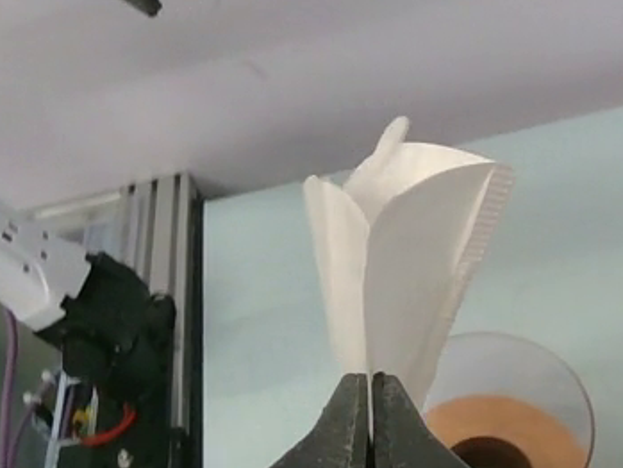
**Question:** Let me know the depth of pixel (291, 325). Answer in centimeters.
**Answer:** Roughly 69.5 cm.

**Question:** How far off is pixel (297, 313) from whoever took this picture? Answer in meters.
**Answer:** Roughly 0.705 m.

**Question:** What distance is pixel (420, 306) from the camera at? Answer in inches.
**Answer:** Roughly 6.0 in.

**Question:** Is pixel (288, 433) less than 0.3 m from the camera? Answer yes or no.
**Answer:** No.

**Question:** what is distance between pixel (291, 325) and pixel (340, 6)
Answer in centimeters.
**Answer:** Roughly 33.9 cm.

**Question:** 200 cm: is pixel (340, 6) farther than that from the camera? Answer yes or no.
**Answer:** No.

